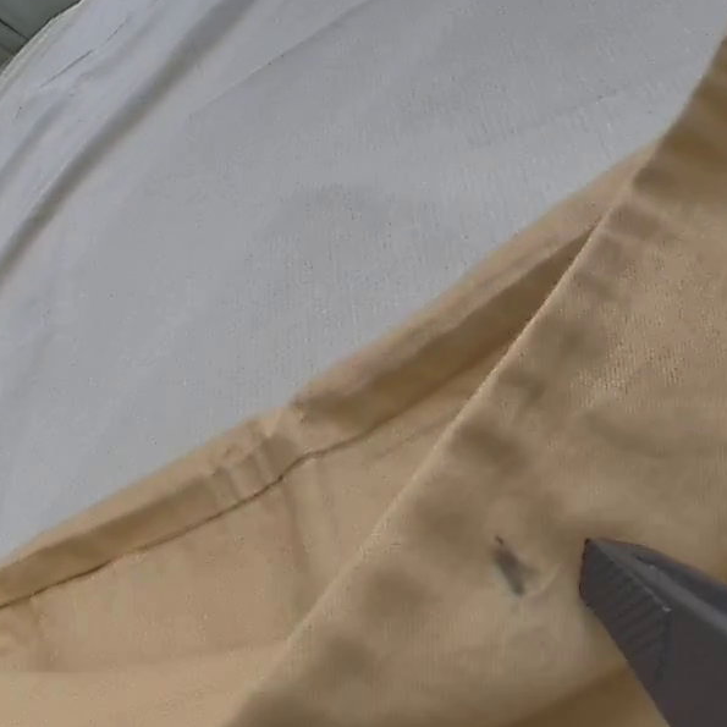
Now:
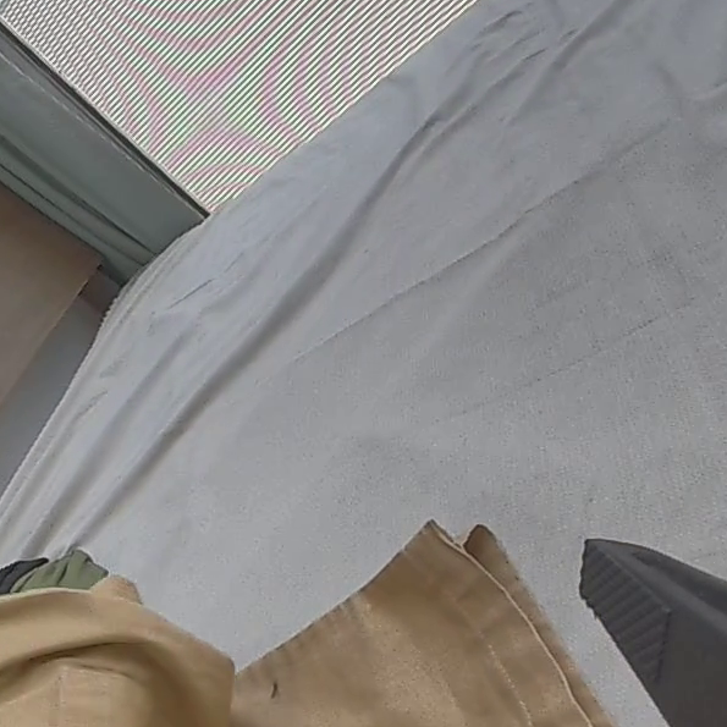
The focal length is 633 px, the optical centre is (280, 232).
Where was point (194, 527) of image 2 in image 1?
[63, 337]
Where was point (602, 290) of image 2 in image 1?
out of view
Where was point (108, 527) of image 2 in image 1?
out of view
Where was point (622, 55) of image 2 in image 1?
out of view
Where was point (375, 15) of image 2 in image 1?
out of view
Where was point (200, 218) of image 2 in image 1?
out of view
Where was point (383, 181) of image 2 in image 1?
out of view
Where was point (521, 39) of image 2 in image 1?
out of view
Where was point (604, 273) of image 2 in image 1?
out of view
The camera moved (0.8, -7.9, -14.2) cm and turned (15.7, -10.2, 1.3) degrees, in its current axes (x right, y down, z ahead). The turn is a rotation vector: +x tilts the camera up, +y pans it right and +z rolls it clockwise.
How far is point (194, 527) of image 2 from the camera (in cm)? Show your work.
Same point in image 1: (63, 337)
Lens distortion: too large to triangulate
Depth: about 48.0 cm
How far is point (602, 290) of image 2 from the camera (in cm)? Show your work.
Same point in image 1: out of view, so can't triangulate
Depth: about 32.8 cm
